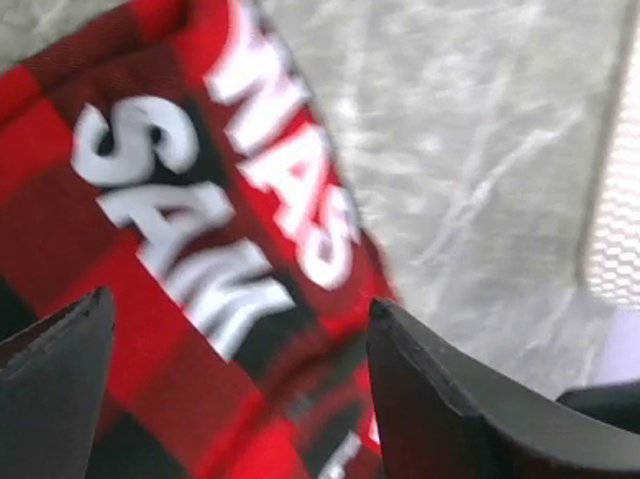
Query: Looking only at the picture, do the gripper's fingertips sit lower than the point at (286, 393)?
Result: No.
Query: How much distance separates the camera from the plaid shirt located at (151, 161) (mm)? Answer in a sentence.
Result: The camera is 190 millimetres from the plaid shirt located at (151, 161).
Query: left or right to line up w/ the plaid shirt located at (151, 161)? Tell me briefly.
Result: Left, as far as I can tell.
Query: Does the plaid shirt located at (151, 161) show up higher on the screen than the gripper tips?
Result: Yes.
